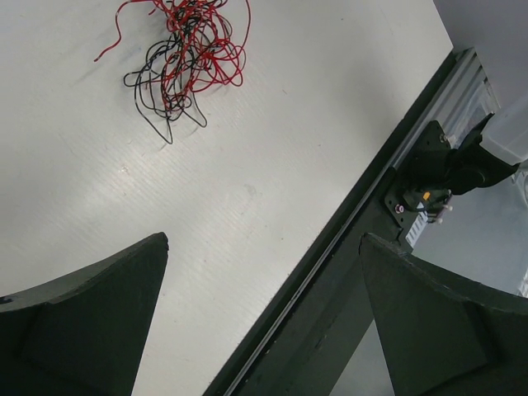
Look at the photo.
The separation between the fingertips and the black mounting rail at <330, 273> measures thirty-two centimetres.
